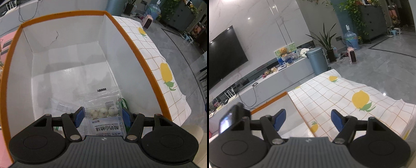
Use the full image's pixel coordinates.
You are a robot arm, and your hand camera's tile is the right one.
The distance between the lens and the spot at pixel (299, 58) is 167 centimeters.
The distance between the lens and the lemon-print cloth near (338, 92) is 45 centimeters.
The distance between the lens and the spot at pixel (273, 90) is 157 centimeters.
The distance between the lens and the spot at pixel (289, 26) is 160 centimeters.
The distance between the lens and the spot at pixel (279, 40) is 161 centimeters.
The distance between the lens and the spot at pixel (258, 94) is 148 centimeters.
